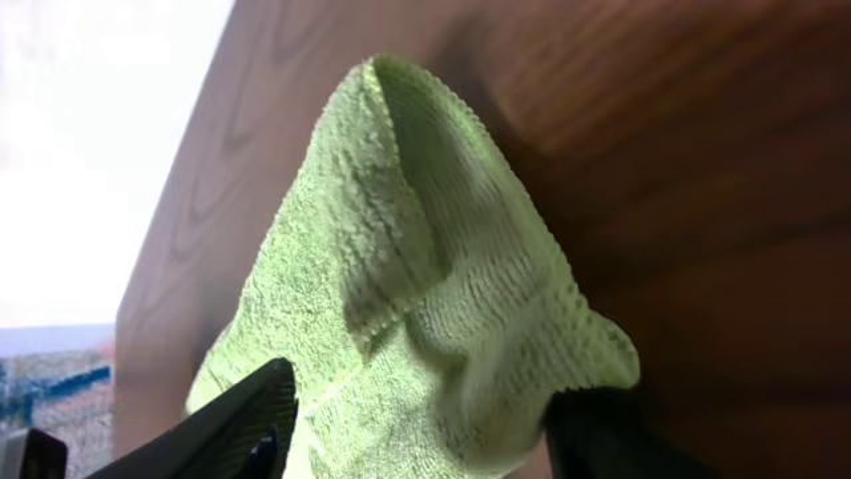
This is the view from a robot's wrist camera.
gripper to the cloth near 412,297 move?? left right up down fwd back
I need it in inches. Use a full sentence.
The end effector reaches the cloth near 412,297 with its fingertips after moving 0.1 inches to the left, 0.6 inches up and 0.7 inches forward.

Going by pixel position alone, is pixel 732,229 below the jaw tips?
No.

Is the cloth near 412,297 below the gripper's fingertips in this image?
No.

